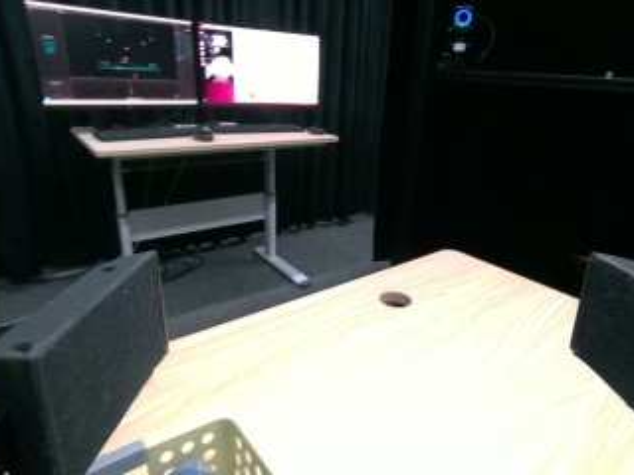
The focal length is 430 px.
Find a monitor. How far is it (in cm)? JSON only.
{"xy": [113, 54], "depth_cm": 170.3}
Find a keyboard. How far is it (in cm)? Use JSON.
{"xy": [163, 131], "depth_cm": 176.1}
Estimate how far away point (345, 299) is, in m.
0.659
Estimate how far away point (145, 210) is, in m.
1.993
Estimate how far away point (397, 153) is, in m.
1.876
